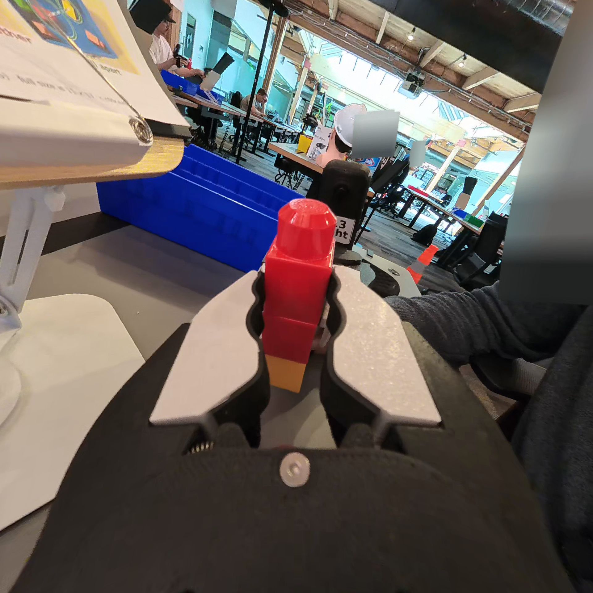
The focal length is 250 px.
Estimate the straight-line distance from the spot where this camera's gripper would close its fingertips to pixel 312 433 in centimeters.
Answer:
16.0

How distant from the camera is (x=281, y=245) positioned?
0.395 ft

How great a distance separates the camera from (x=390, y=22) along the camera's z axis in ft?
16.219

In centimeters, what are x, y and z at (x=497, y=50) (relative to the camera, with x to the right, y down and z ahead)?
(235.7, -288.1, 291.4)

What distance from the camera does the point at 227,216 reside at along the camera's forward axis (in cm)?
33.8

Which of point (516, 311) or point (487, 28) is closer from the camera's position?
point (516, 311)

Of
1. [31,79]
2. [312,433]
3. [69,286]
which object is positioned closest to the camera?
[31,79]

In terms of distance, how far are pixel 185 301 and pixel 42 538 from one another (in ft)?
0.877

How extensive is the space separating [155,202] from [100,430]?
0.360 metres

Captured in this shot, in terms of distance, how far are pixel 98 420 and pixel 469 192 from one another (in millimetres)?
4951

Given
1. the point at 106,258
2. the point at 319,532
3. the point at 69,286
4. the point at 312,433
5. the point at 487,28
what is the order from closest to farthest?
1. the point at 319,532
2. the point at 312,433
3. the point at 69,286
4. the point at 106,258
5. the point at 487,28

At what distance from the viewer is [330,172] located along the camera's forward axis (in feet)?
0.754

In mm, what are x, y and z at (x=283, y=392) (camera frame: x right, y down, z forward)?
(-13, 96, 249)

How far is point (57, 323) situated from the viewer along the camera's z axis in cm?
21.3

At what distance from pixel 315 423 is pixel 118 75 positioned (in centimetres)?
29.0

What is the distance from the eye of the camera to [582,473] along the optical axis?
23.8cm

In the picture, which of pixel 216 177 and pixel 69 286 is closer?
pixel 69 286

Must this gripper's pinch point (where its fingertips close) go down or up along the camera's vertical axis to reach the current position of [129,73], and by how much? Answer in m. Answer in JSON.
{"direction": "up", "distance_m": 0.124}

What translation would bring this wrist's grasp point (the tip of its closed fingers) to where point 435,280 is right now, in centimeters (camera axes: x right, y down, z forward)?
(188.2, -20.1, 323.0)

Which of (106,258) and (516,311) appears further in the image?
(516,311)

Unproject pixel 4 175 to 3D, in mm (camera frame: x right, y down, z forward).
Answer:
(-110, -46, 93)

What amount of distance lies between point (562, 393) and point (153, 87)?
19.24 inches

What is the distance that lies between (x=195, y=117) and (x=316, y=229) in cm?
403.7

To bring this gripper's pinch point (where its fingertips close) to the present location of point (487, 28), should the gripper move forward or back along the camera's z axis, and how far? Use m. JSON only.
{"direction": "forward", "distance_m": 2.658}

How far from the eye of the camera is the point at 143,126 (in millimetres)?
132

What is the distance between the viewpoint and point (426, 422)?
61 millimetres

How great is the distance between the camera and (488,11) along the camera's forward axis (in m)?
2.708
